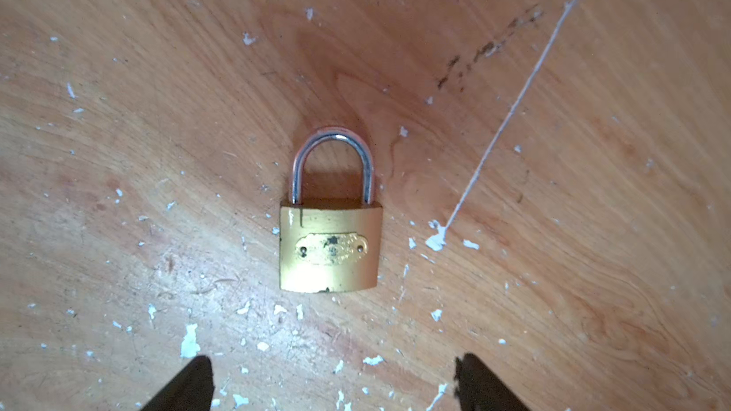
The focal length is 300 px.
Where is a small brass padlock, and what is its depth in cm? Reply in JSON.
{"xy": [330, 242], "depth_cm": 13.5}
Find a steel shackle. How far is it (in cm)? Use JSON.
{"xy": [327, 134], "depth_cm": 13.7}
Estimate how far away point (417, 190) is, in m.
0.15
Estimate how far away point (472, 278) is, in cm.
17.1
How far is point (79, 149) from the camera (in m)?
0.13
